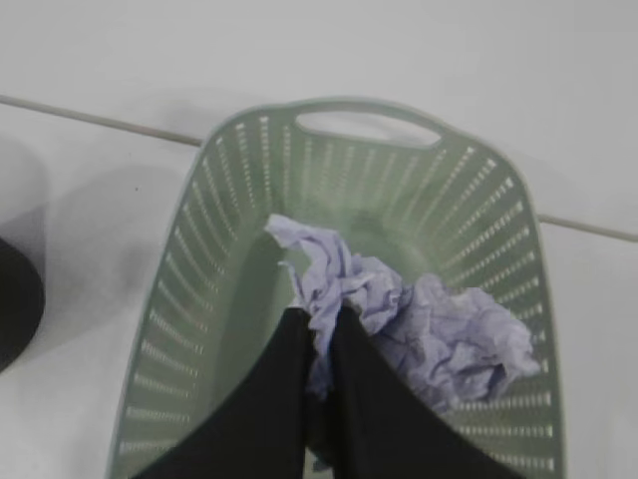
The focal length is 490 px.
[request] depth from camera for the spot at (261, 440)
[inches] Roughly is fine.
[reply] around 3 inches
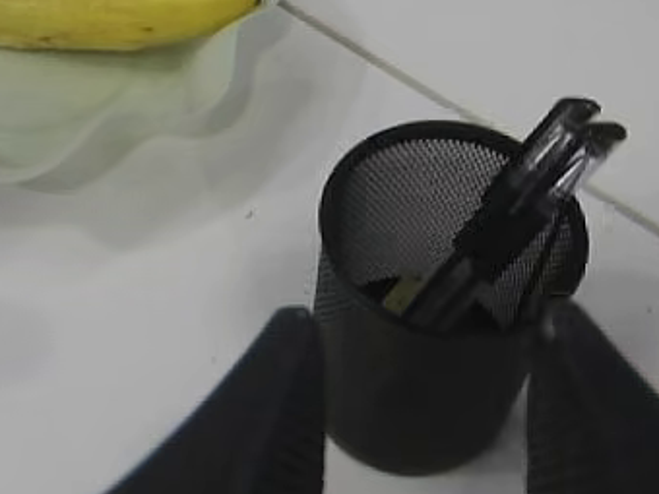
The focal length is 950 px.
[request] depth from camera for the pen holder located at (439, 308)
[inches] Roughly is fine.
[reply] around 13 inches
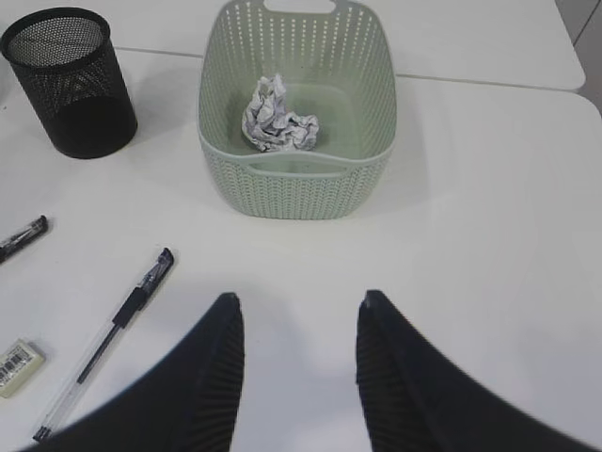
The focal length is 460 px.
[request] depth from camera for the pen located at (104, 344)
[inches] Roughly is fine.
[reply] around 13 inches
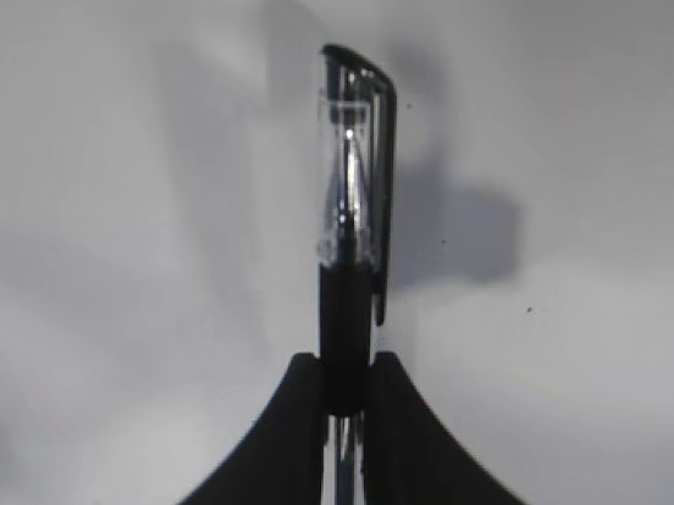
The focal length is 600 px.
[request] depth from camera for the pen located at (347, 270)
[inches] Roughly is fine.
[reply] around 4 inches
